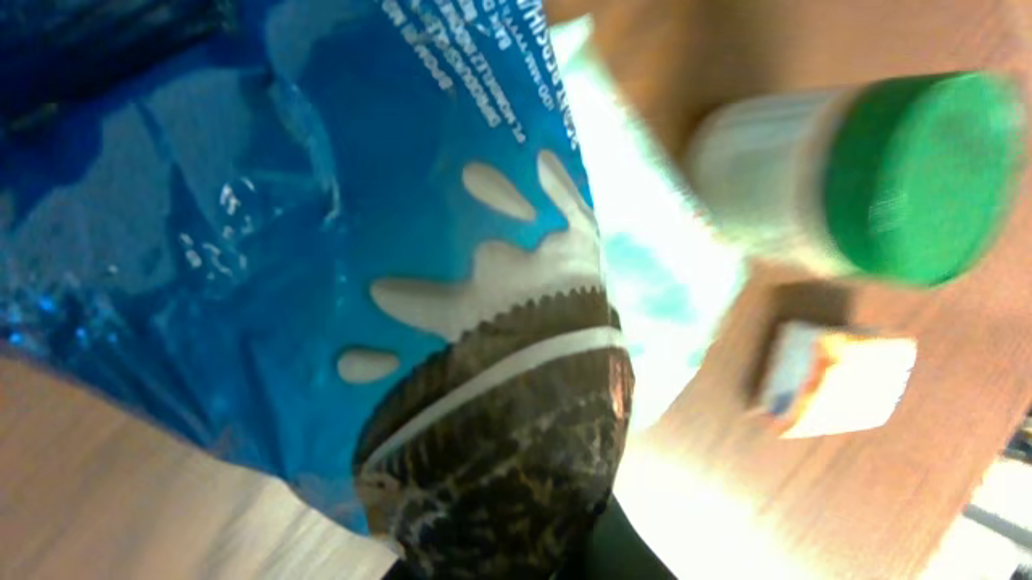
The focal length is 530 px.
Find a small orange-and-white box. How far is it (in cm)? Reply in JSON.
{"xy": [839, 382], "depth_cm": 24.1}
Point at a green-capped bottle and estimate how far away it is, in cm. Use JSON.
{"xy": [879, 179], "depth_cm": 14.2}
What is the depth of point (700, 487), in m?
0.257
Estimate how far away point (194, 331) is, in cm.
13.2
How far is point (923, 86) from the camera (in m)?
0.144
